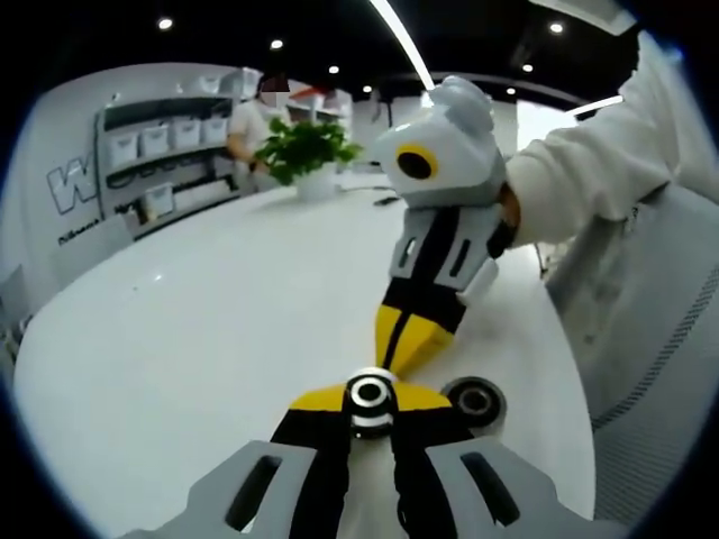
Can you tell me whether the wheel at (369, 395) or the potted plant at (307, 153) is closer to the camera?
The wheel
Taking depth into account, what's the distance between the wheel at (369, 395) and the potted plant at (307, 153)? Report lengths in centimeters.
73.2 cm
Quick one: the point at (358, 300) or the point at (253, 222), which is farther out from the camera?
The point at (253, 222)
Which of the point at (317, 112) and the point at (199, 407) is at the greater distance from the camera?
The point at (317, 112)
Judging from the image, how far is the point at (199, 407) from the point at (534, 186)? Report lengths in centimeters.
32.8 cm
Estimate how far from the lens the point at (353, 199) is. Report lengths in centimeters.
74.9 cm
